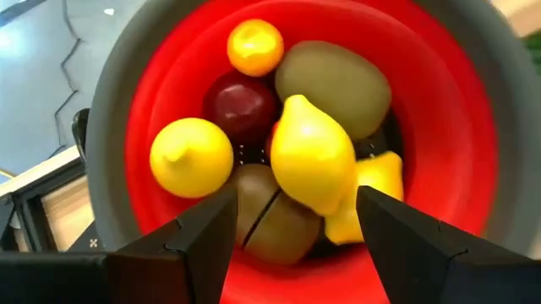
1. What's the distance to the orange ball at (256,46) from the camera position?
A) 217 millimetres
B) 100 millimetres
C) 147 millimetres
C
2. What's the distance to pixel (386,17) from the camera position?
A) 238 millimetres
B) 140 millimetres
B
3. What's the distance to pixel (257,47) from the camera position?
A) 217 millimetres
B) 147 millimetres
B
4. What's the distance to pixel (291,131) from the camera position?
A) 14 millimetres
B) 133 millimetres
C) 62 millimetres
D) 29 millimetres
B
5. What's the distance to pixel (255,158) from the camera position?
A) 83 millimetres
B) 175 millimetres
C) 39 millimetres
B
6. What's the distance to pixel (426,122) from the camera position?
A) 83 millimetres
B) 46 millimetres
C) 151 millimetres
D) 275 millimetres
C
